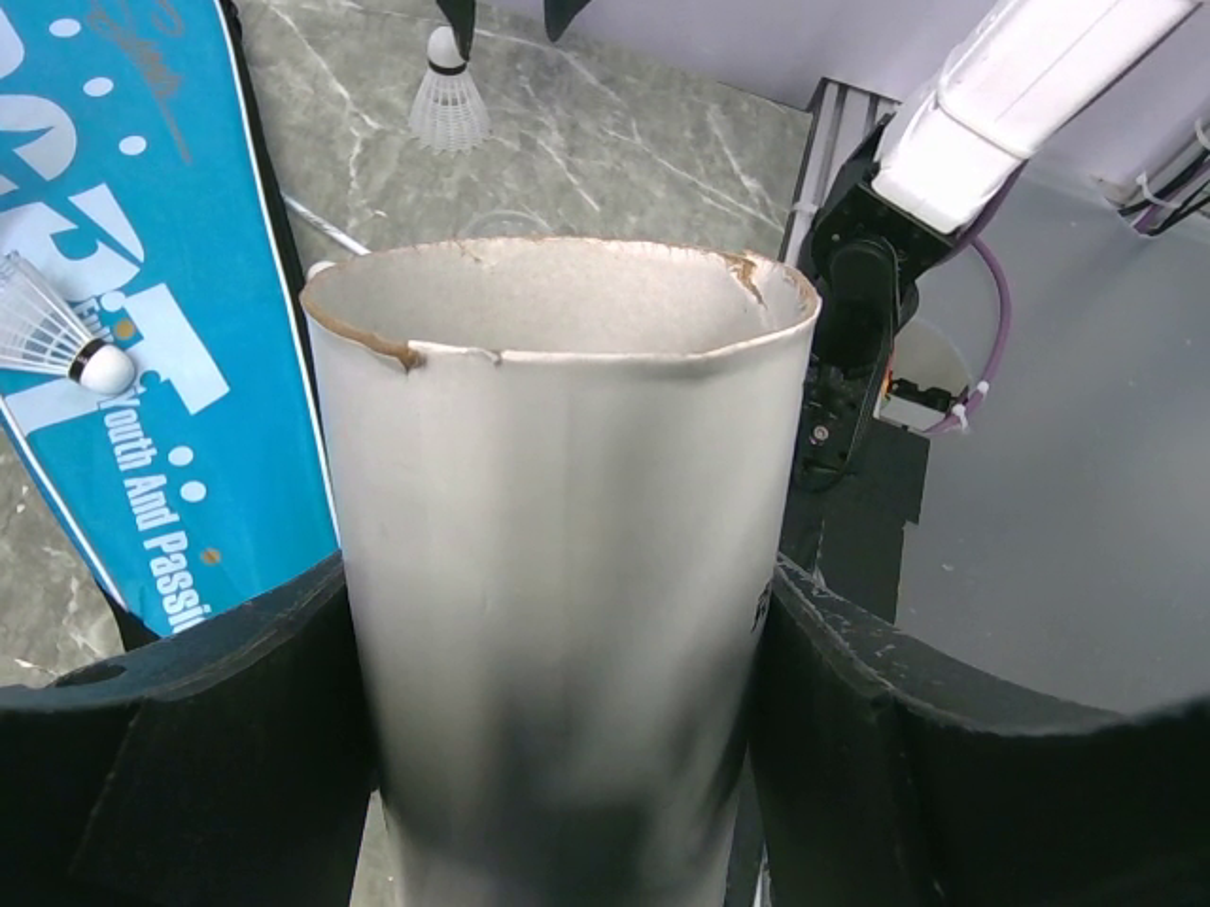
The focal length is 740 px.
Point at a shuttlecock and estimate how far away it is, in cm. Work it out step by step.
Position in the image: (450, 121)
Edge pixels: (415, 104), (470, 81)
Span in the image = sqrt((470 - 415)^2 + (104 - 81)^2) = 60 px
True span ≈ 4.7 cm
Depth = focal length * true span / span in the image = 740 * 4.7 / 60 = 58.0 cm
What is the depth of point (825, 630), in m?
0.094
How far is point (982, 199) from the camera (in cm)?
35.9
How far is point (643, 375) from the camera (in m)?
0.071
